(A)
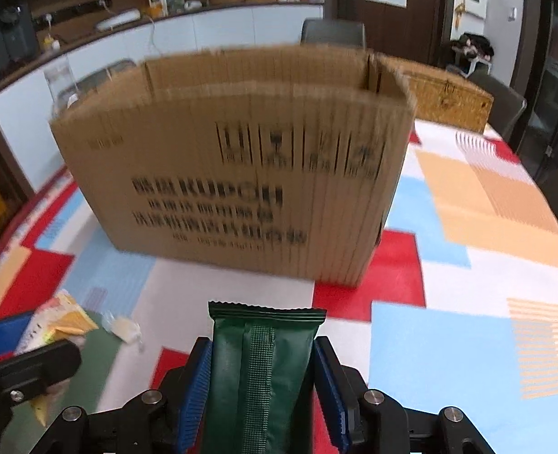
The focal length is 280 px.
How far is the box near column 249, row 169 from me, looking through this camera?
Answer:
The camera is 15.1 centimeters from the box near column 249, row 169.
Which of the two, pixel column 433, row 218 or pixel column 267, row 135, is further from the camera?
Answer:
I'd go with pixel column 433, row 218.
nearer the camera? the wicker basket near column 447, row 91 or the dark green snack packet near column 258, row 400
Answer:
It looks like the dark green snack packet is nearer.
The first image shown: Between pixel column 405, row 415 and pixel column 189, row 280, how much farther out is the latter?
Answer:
by 16.6 centimeters
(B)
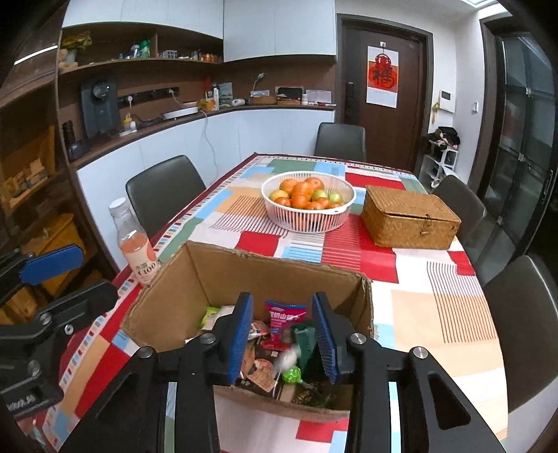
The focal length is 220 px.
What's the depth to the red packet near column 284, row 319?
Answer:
27.2 centimeters from the camera.
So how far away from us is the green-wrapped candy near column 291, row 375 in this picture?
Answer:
24.5 centimeters from the camera.
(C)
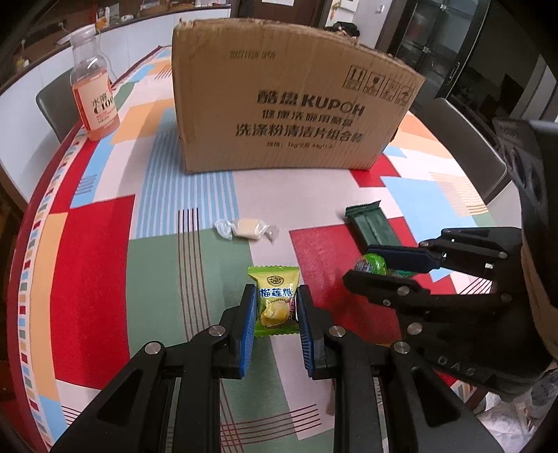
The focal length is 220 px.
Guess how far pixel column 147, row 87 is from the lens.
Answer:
It's about 32.3 centimeters away.
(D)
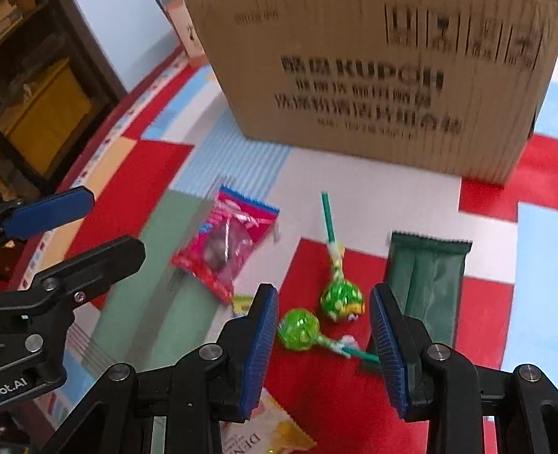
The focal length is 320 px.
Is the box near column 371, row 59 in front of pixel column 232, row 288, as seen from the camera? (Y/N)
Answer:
Y.
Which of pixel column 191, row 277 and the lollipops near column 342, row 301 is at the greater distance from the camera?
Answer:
The more distant is pixel column 191, row 277.
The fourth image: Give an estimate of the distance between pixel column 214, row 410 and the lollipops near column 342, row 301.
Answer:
They're about 11.7 centimeters apart.
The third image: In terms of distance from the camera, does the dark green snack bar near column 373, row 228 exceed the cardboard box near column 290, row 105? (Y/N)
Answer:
Y.
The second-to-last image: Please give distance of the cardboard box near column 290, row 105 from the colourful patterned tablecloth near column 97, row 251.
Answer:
About 22.0 centimeters apart.
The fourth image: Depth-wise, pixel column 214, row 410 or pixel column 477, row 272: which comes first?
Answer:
Pixel column 214, row 410 is closer to the camera.
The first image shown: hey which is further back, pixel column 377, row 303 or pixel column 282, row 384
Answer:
I'd go with pixel column 377, row 303.
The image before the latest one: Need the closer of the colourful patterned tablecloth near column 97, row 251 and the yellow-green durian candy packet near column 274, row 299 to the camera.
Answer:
the yellow-green durian candy packet
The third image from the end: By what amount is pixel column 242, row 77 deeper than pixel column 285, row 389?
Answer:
149.9 centimeters farther.
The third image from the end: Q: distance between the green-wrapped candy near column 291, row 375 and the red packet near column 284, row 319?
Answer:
Around 7.9 centimeters, point to point.
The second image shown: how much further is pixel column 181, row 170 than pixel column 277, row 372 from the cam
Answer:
Depth difference is 62.1 centimeters.
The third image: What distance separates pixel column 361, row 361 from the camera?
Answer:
That's 6.1 centimeters.
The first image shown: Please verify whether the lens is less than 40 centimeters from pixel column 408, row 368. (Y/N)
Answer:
Y.
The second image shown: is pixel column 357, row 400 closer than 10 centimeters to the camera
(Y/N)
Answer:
Y.
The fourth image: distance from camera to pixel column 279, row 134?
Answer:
26.5 centimeters or so.
